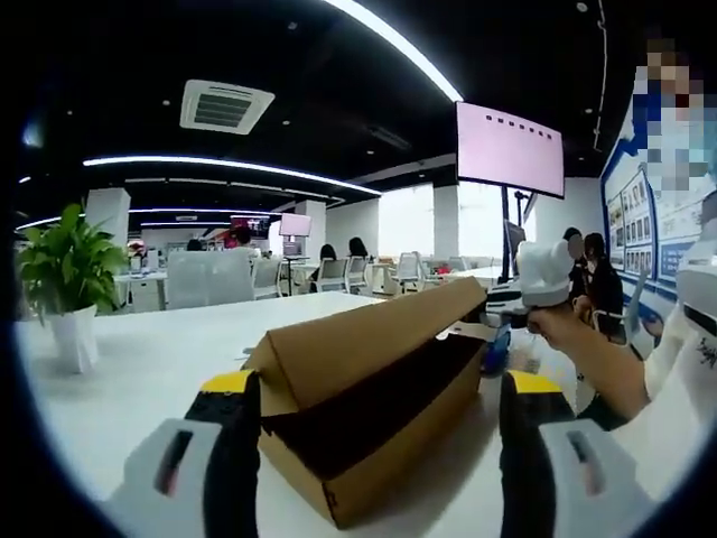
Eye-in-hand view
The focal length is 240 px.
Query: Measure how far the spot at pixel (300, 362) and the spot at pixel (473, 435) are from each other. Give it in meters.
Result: Just about 0.256 m.
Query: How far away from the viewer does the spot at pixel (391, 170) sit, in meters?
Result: That's 4.736 m.
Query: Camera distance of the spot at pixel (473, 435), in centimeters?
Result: 21.9 cm or so.
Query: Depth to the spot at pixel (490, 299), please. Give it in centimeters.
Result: That's 31.0 cm.
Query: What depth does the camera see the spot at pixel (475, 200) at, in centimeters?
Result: It's about 443.5 cm away.
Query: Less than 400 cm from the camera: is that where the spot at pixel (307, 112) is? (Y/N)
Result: Y
